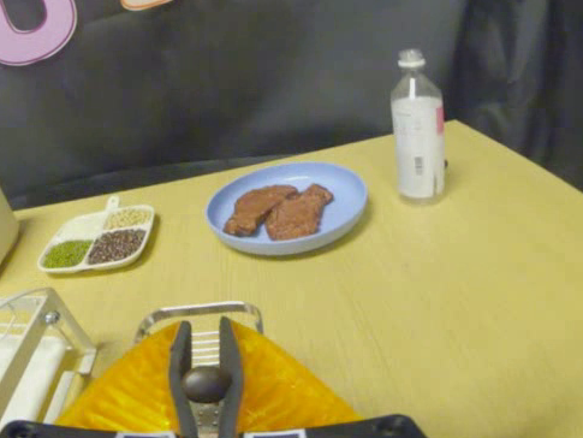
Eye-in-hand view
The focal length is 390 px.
- What's the camera's distance to pixel (x=172, y=246)? Tell me briefly.
- Estimated at 46.6 centimetres.
- Locate a plate with one point. If it isn't there, say NOT_FOUND.
- (x=338, y=205)
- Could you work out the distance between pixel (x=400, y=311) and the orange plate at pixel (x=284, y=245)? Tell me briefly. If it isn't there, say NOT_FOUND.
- NOT_FOUND
- Can you tell if pixel (x=73, y=331) is closer to the camera than pixel (x=227, y=116)?
- Yes
